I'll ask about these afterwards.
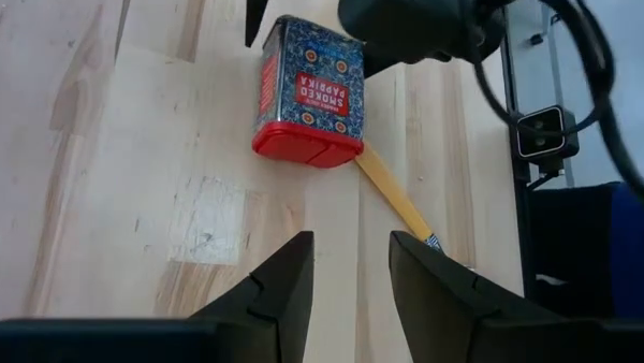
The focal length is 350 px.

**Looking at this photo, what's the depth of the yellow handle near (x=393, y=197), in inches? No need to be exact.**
11

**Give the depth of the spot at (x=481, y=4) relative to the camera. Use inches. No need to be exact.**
6

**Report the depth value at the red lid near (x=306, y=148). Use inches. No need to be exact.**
9

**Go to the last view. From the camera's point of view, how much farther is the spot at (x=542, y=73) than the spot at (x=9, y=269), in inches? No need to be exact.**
73

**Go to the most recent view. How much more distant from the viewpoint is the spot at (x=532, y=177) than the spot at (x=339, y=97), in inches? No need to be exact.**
5

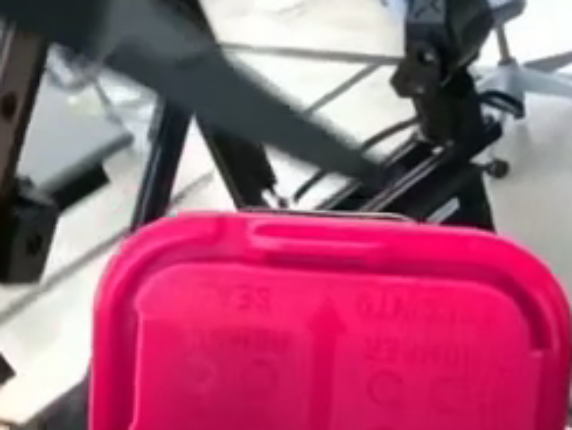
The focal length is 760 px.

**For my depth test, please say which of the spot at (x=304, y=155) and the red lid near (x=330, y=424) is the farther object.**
spot at (x=304, y=155)

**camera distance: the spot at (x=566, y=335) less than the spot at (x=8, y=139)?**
yes

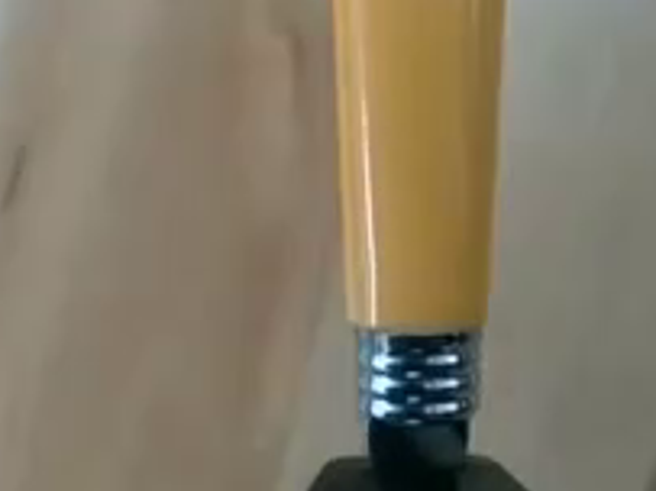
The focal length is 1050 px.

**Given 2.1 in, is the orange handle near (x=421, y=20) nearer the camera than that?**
no

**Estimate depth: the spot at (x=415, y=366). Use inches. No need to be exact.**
4

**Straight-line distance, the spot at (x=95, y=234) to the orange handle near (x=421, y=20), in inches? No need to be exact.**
2

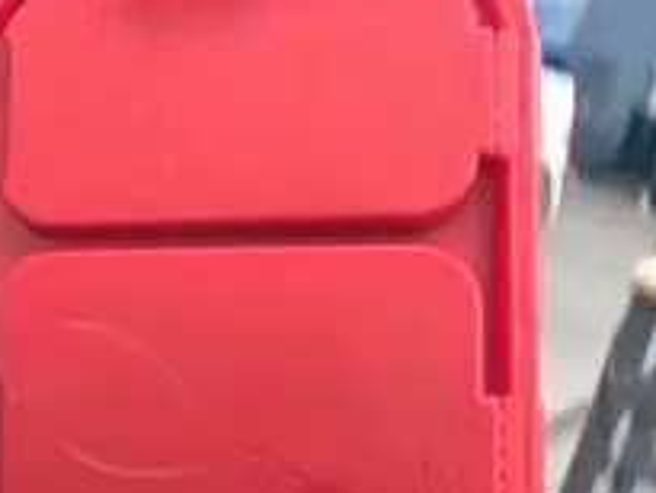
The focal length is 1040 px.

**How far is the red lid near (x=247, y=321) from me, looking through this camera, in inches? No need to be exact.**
3

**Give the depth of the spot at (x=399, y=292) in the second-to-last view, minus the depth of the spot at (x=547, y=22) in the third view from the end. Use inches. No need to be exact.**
-119

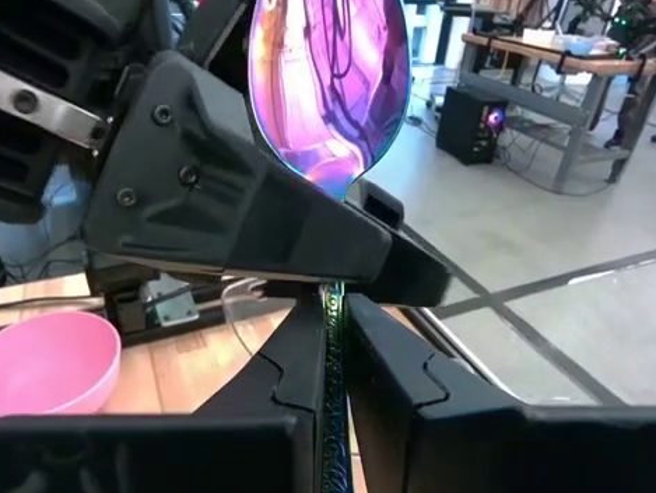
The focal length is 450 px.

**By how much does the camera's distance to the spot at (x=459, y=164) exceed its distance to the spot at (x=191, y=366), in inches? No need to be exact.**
120

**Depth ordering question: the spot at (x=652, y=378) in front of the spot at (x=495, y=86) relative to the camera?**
yes

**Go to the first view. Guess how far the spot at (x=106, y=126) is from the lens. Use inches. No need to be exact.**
8

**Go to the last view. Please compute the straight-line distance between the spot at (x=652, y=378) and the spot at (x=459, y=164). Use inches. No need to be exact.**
83

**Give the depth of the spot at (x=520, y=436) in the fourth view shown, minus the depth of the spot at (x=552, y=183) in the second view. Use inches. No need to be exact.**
-84

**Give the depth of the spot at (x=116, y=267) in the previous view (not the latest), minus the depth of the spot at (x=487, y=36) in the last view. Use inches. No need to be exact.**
-118

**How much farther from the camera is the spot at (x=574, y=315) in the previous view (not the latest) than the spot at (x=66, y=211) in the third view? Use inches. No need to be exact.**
172

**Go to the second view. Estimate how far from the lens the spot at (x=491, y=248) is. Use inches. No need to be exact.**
3

